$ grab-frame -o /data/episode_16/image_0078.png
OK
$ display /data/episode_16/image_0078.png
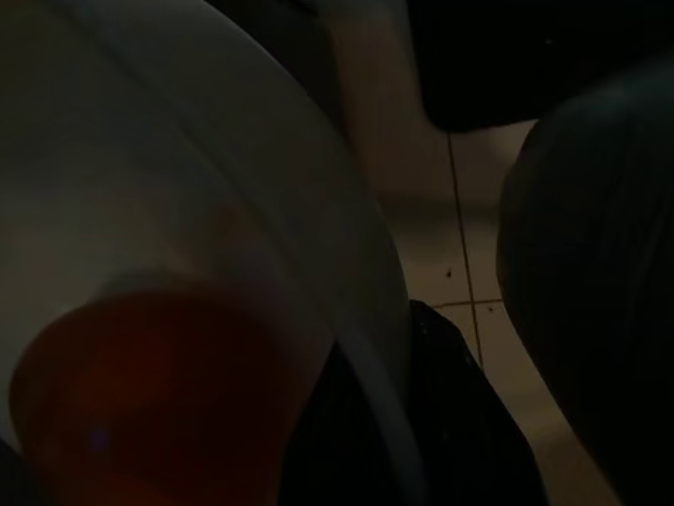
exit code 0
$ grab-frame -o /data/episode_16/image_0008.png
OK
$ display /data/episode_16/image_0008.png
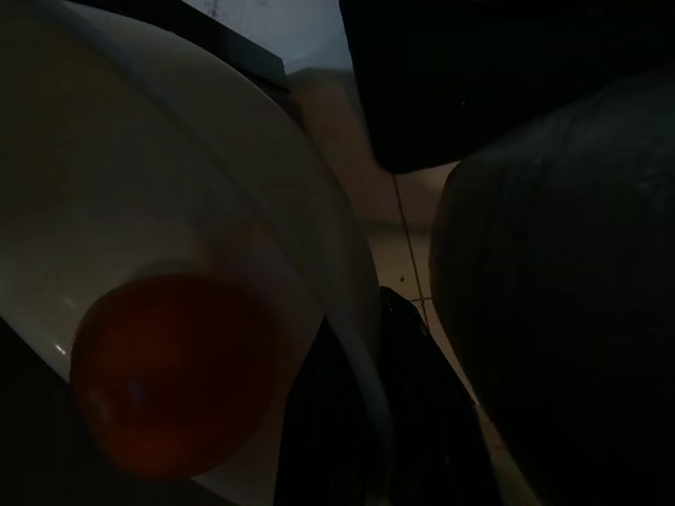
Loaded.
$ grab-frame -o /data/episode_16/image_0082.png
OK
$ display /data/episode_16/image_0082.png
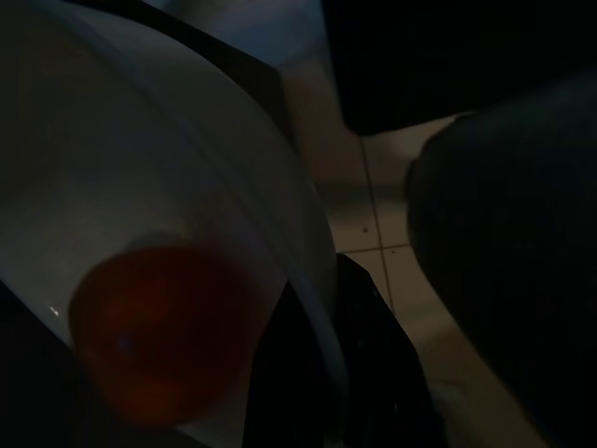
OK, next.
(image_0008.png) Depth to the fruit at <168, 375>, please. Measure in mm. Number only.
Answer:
107
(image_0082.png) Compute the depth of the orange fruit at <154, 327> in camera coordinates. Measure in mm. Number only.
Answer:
109
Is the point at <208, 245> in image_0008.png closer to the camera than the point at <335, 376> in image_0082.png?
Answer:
nope
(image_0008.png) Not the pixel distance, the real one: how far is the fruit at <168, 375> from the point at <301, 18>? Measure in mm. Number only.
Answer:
632
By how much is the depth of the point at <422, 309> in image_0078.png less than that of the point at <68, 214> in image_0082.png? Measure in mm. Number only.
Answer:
73
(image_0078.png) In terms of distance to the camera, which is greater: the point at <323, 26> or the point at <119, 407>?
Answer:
point at <323, 26>
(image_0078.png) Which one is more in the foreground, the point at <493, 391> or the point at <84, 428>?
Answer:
point at <493, 391>
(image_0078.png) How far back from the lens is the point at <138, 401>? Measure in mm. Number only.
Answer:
110
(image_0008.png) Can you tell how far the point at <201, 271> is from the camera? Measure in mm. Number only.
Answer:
143
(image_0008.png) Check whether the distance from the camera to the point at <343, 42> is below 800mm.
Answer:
yep
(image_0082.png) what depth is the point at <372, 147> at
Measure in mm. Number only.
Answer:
670
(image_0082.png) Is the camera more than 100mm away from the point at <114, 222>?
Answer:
yep
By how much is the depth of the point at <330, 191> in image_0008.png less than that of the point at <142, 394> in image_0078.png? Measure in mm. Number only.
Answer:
33
